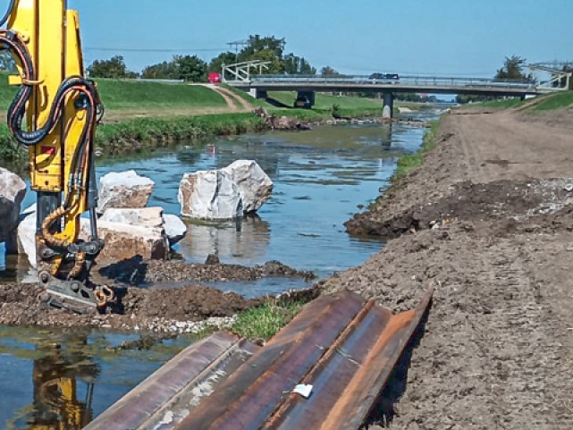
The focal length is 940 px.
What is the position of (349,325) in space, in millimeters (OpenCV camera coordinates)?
(529, 947, 8086)

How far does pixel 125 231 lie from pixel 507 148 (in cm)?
2443

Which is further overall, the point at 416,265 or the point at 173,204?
the point at 173,204

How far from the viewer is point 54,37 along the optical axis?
417 inches

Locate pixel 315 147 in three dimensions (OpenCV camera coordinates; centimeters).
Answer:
(146, -354, 4954)

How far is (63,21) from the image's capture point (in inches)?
417

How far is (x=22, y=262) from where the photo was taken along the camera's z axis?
14.3 m

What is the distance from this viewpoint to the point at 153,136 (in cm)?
4579

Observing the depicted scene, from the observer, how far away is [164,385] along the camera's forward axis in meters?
6.79

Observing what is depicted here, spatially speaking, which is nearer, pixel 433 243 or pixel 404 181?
pixel 433 243

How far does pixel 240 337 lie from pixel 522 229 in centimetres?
799

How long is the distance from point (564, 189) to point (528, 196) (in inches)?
28.2

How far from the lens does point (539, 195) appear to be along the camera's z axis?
1914cm

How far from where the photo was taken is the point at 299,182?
2917 centimetres

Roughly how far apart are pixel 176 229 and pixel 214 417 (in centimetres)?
1027

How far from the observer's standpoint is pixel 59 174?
10.6 m

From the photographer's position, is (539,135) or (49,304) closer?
(49,304)

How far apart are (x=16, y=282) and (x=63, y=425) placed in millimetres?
5690

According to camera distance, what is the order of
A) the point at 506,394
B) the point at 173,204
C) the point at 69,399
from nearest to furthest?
1. the point at 506,394
2. the point at 69,399
3. the point at 173,204

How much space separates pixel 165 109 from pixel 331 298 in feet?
200

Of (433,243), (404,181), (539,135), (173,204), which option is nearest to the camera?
(433,243)

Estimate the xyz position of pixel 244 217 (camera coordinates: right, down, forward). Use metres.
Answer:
(-0.90, 0.06, 20.05)

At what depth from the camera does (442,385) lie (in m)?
6.88
